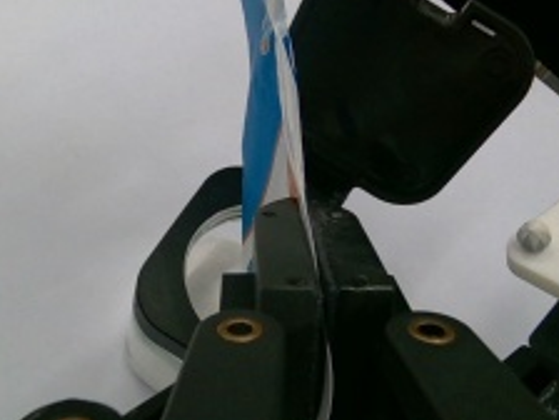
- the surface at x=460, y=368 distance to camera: 6.7 centimeters.
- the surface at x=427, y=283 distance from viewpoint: 30.4 centimeters.
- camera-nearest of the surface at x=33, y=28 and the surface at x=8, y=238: The surface at x=8, y=238.
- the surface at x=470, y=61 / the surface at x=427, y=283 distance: 16.5 centimeters.
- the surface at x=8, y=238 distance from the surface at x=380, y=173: 17.2 centimeters.
